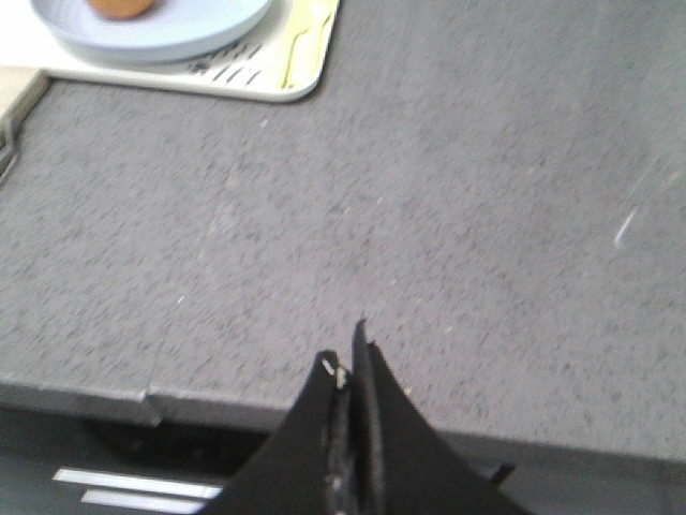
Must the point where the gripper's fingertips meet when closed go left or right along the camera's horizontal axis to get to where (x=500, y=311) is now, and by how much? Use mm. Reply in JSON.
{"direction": "right", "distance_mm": 96}

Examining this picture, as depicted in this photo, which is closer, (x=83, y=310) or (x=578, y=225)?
(x=83, y=310)

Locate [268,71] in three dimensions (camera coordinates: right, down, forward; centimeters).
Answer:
(-6.3, -15.3, 46.7)

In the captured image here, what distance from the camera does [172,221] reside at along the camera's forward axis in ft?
1.190

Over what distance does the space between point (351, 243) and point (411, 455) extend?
284 mm

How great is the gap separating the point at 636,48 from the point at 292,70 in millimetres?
338

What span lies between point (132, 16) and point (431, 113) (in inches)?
11.73

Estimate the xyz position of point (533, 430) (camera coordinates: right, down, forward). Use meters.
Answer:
(0.103, 0.098, 0.282)

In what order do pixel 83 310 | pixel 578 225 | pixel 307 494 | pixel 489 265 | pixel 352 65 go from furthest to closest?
pixel 352 65
pixel 578 225
pixel 489 265
pixel 83 310
pixel 307 494

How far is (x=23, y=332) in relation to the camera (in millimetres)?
308

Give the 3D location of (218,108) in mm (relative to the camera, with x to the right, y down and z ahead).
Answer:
(-101, -113, 441)

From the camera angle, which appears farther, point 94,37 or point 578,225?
point 94,37

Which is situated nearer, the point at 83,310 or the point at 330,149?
the point at 83,310

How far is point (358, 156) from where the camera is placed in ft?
1.347

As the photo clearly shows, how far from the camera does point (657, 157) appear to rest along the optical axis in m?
0.422

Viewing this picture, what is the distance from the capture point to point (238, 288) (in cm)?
33.0

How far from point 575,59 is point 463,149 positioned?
181 mm

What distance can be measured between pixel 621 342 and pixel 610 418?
0.050 m

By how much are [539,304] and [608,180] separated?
13.6cm

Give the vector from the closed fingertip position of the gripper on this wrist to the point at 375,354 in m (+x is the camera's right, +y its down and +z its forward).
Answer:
(0.005, -0.009, -0.007)

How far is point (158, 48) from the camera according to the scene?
445 millimetres

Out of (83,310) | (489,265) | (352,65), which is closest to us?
(83,310)

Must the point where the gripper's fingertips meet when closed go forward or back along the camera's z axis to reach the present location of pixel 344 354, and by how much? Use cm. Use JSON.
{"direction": "forward", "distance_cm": 18.8}

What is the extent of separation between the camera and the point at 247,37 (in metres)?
0.503

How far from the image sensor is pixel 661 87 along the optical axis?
0.481m

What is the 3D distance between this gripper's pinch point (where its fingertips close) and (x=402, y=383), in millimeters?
188

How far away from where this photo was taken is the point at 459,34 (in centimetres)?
52.7
